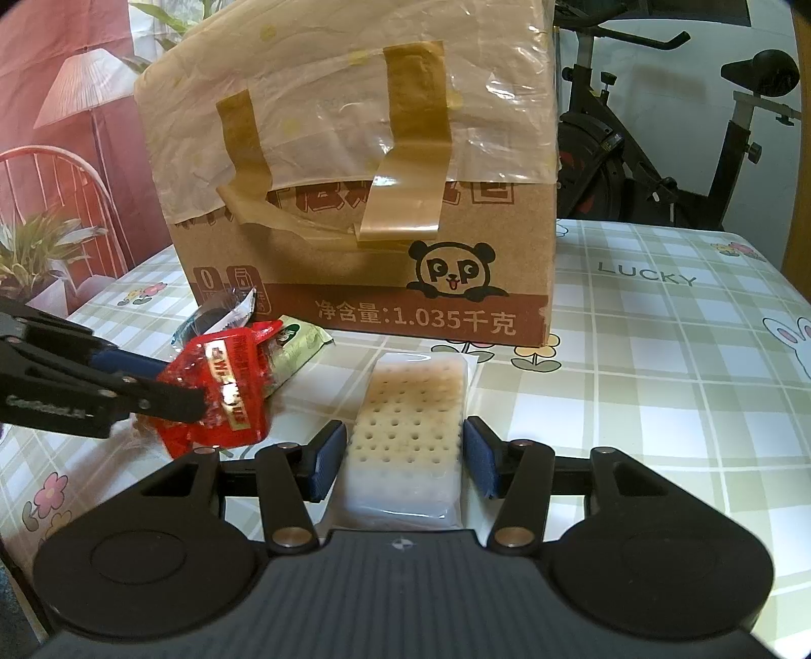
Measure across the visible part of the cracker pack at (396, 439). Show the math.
Physical size ≈ 3.9 cm
Opposite edges: (352, 437), (461, 444)
Size in pixels = sqrt((461 - 352)^2 + (444 - 437)^2) = 109 px
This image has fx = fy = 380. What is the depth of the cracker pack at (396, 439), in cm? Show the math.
Depth = focal length * physical size / size in pixels = 380 * 3.9 / 109 = 13.6 cm
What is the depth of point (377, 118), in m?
0.159
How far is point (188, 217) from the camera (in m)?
0.236
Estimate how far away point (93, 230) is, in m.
0.461
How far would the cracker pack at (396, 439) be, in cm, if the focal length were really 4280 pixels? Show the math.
Depth = focal length * physical size / size in pixels = 4280 * 3.9 / 109 = 153.1 cm
